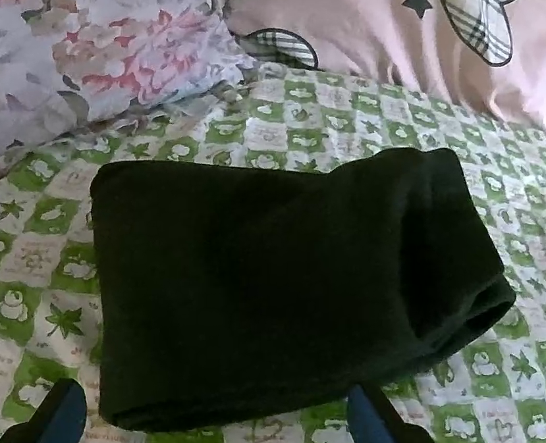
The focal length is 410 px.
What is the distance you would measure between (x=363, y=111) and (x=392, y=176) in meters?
0.262

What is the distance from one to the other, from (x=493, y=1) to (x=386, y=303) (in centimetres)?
51.3

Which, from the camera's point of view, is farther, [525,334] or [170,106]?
[170,106]

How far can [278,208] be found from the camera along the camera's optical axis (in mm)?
221

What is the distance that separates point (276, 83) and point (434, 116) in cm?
21.0

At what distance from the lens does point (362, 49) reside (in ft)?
1.683

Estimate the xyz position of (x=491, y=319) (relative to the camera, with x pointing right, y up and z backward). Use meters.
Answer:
(0.154, -0.062, -0.248)

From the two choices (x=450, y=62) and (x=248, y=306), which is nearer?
(x=248, y=306)

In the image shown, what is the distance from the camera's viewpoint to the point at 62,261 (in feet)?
0.809

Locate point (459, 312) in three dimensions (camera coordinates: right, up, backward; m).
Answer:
(0.107, -0.048, -0.208)

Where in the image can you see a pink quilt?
[421, 18]

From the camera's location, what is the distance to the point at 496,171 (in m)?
0.460

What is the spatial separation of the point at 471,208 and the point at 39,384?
27.0 cm

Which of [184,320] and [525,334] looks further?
[525,334]

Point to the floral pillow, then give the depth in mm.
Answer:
[47,31], 294 mm

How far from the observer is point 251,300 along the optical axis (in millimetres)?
188

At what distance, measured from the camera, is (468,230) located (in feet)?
0.730

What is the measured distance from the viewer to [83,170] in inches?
12.82

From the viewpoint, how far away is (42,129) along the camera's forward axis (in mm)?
310
